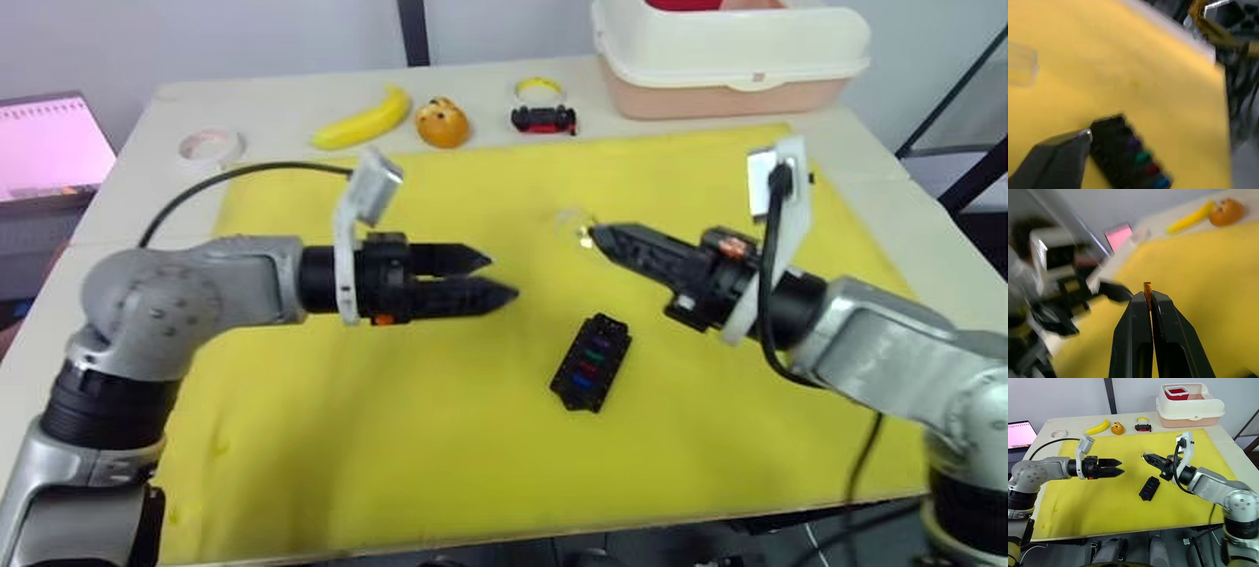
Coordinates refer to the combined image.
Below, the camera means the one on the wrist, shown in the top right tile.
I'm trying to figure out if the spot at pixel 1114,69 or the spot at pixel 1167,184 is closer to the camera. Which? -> spot at pixel 1167,184
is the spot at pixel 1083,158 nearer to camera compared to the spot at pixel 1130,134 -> yes
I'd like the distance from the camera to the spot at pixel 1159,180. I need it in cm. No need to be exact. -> 23
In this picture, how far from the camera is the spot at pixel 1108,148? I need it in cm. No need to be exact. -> 24
